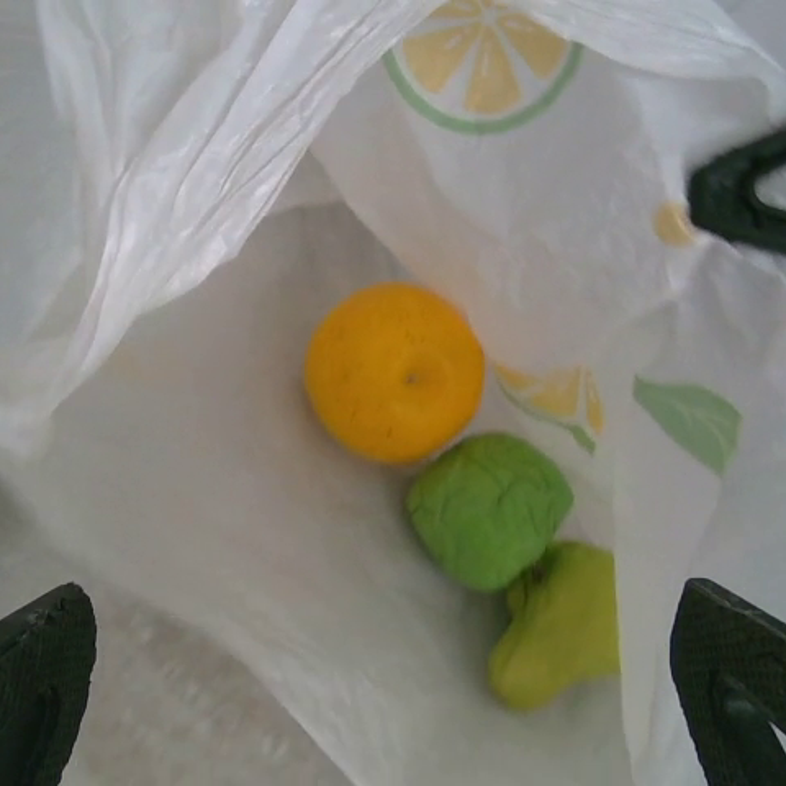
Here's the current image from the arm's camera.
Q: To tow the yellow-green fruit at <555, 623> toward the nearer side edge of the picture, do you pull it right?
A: Yes.
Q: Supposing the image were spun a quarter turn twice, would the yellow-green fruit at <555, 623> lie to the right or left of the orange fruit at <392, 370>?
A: Left.
